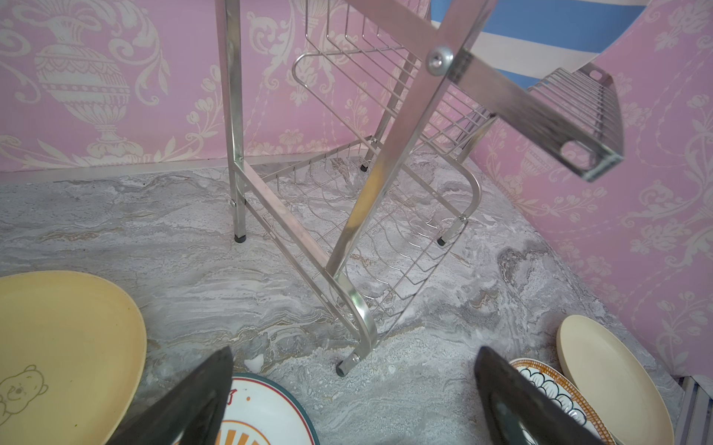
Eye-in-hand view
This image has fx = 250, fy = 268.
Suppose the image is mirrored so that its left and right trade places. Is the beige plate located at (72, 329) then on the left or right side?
Right.
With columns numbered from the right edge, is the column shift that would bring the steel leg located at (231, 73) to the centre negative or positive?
Negative.
